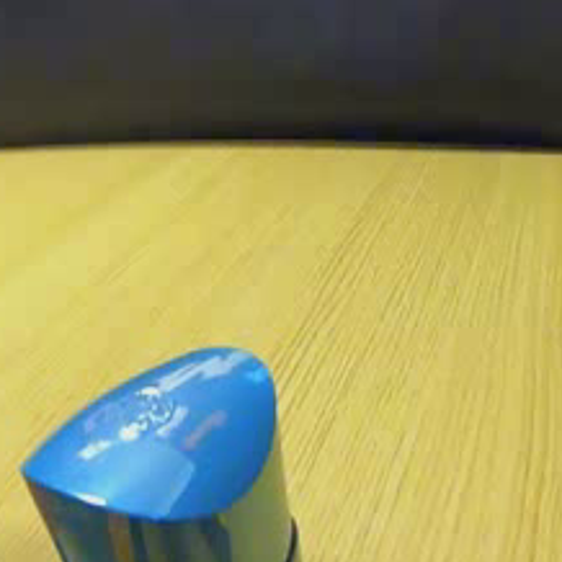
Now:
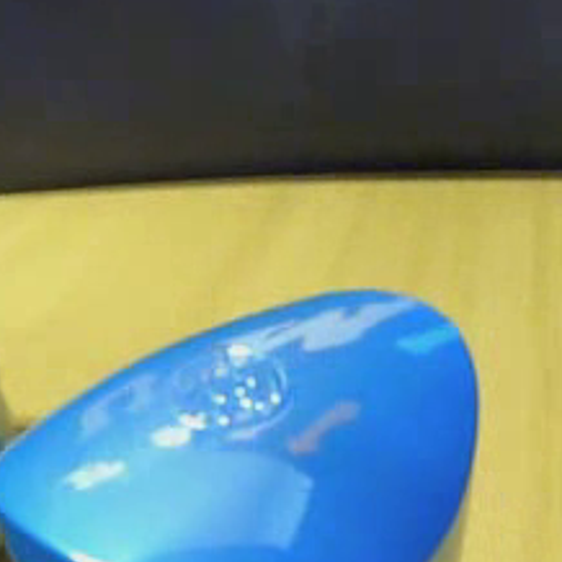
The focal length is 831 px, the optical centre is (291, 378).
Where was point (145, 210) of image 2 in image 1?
[33, 168]
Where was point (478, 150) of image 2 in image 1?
[343, 119]
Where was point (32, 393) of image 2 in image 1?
out of view
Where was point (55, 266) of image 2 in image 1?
out of view
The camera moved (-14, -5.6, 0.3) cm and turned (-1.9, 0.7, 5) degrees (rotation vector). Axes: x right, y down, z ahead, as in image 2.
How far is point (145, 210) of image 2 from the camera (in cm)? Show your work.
Match in image 1: (33, 168)
Lens distortion: too large to triangulate
Depth by eye ~ 71.7 cm
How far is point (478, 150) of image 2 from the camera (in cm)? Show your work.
Match in image 1: (343, 119)
Lens distortion: too large to triangulate
Depth by eye ~ 64.9 cm
